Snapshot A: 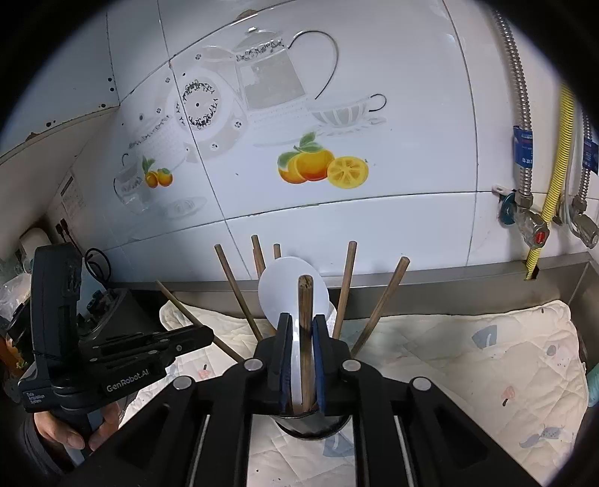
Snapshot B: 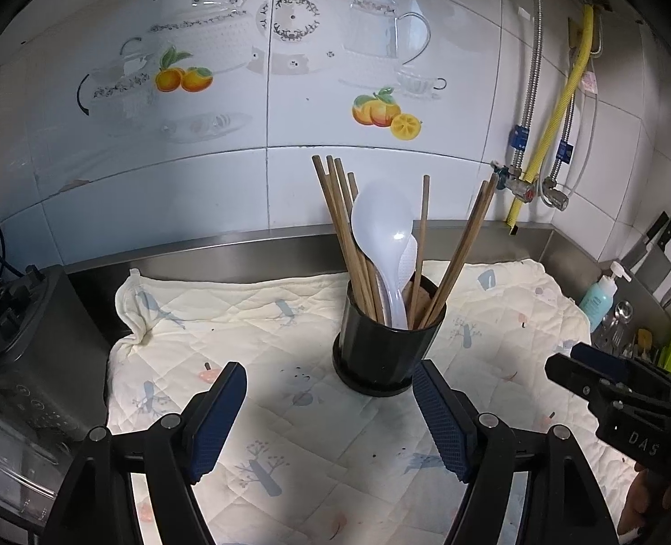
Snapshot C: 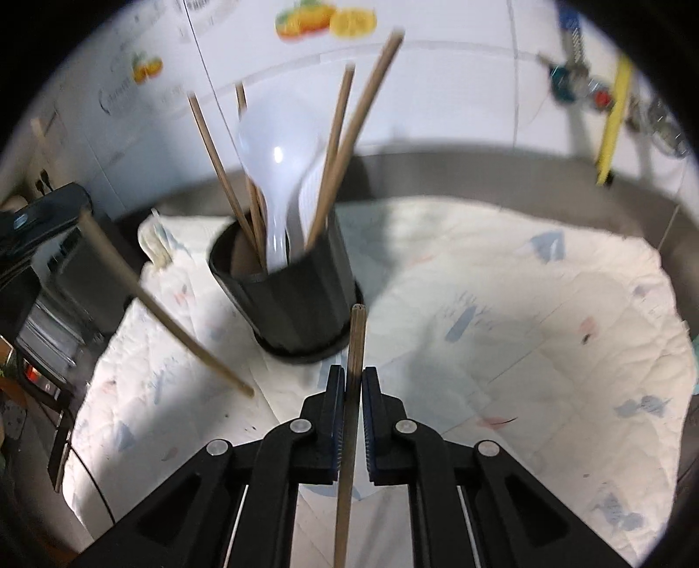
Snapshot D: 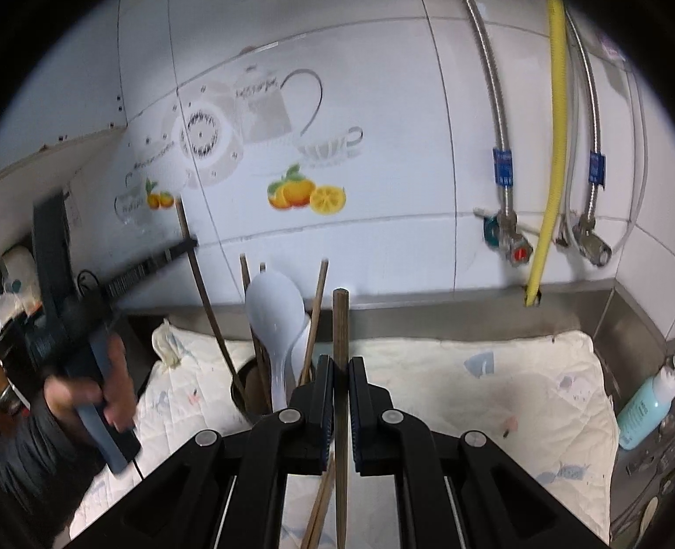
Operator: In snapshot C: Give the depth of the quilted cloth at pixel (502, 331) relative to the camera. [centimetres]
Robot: Approx. 21.3 cm
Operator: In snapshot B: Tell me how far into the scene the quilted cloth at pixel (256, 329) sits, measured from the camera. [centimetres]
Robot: Approx. 35.5 cm
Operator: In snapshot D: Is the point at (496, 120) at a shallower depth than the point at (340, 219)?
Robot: Yes
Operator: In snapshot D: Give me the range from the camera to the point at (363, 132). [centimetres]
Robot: Approx. 27.3 cm
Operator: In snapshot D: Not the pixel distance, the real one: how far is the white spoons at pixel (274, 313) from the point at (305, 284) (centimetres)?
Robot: Approx. 10.3 cm
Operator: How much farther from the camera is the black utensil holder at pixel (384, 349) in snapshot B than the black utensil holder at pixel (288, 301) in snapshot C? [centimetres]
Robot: 7.6 cm
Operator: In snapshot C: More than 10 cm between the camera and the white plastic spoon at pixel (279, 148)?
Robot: Yes
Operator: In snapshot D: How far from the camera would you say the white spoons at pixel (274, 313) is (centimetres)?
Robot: Approx. 29.6 cm
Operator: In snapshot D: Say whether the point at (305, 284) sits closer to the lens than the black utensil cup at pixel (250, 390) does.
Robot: No
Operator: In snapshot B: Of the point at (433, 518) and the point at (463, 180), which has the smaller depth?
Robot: The point at (433, 518)
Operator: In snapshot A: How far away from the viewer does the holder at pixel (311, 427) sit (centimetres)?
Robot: Approx. 20.4 cm
